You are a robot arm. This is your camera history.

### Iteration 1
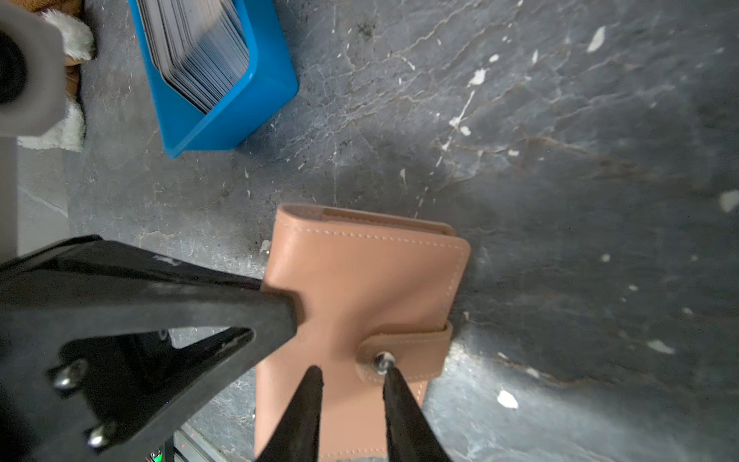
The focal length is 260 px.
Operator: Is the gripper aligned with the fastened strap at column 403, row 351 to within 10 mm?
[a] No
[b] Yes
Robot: [a] No
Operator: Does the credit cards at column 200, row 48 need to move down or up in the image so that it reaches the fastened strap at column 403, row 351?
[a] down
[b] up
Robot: [a] down
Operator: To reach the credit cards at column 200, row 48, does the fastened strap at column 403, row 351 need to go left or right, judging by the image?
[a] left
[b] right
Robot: [a] left

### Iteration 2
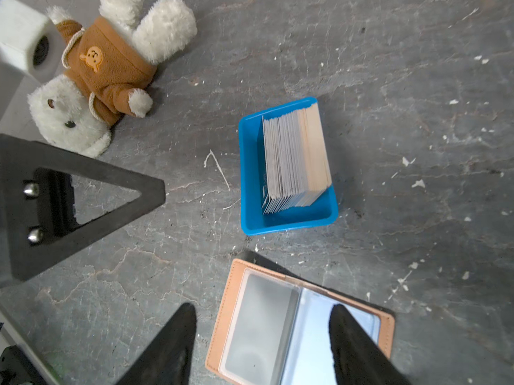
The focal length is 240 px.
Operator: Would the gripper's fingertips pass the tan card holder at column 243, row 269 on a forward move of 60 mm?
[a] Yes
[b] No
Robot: [b] No

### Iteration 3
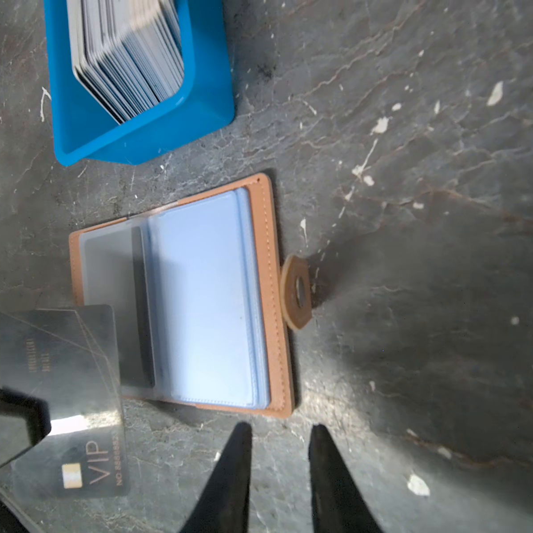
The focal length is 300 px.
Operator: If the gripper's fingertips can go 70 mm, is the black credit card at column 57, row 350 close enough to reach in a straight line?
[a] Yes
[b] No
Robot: [b] No
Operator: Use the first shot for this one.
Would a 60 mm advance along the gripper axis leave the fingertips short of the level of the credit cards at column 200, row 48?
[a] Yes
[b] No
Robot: [a] Yes
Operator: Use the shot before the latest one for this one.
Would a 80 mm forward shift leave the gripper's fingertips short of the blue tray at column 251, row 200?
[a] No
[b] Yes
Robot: [b] Yes
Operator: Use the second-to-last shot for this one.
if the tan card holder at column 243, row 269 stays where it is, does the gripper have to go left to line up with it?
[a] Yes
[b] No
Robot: [a] Yes
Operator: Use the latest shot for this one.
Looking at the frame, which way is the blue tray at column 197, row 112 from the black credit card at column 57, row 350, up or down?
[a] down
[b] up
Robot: [b] up
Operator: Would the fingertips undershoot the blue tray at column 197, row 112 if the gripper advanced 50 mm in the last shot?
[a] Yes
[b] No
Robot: [a] Yes
